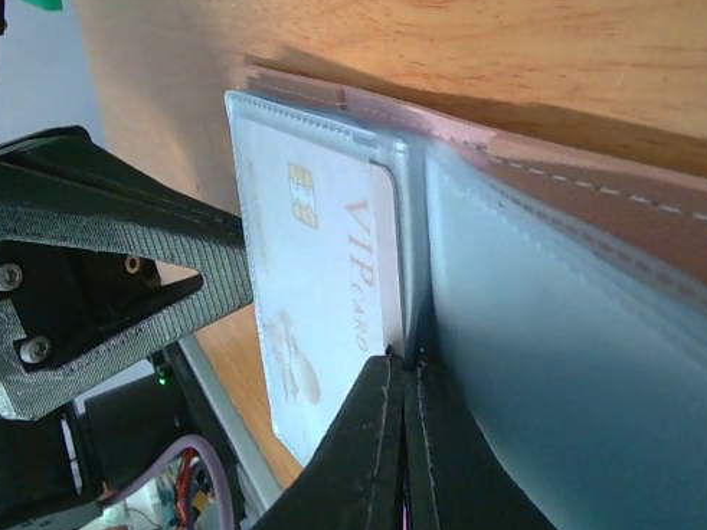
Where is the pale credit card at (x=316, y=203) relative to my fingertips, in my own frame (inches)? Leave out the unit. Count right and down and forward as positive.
(-0.6, -1.0, +0.7)
